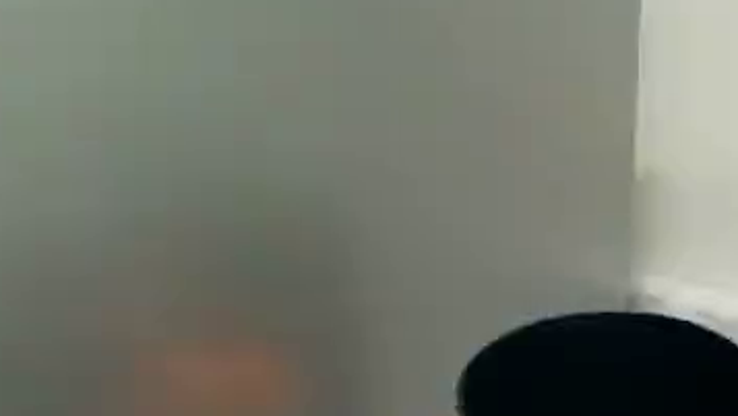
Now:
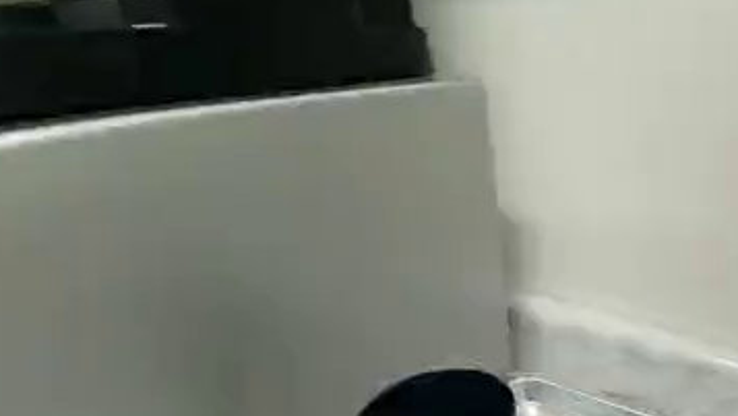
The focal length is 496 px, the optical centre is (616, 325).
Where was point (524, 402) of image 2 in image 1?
hidden
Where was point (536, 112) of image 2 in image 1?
[687, 16]
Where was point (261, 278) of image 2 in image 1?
[309, 119]
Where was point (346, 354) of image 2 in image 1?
[427, 293]
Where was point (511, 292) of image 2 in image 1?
[631, 274]
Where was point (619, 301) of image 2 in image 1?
out of view
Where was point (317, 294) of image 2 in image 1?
[395, 179]
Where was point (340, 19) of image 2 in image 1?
out of view
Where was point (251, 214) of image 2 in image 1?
out of view
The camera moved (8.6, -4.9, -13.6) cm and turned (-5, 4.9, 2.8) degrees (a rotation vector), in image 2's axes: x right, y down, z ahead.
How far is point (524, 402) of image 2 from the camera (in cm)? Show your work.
Match in image 1: hidden, so can't triangulate
Estimated depth ≈ 54.3 cm
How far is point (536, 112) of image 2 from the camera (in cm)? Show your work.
Match in image 1: (687, 16)
Lens distortion: small
Corrected for the turn = (687, 16) rotated by (5, -4.9, -2.8) degrees = (630, -47)
Shift in y = -47 - 112 = -159 px
Pixels from centre = -47 - 325 = -372 px
Depth = (focal length · move down - pixels from centre · move ahead) / shift = (496 · (-4.9) - (-372) · (-13.6)) / (-159) = (-2430.4 - 5059.2) / (-159) = -7489.6 / (-159) = 47.1 cm
